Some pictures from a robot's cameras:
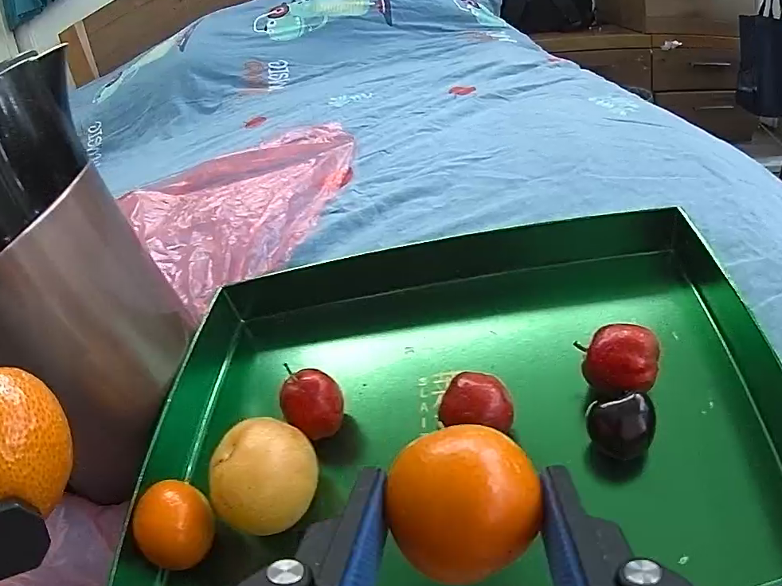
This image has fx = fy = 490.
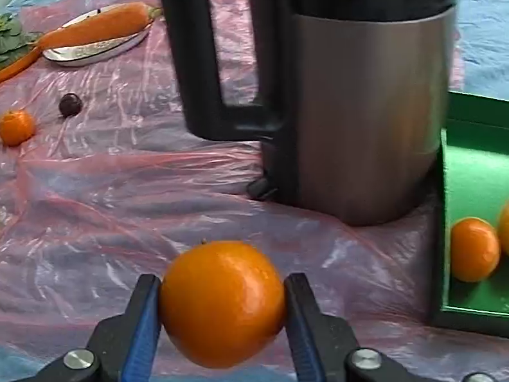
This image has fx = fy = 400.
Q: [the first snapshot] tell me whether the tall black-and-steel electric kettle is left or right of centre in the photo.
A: Left.
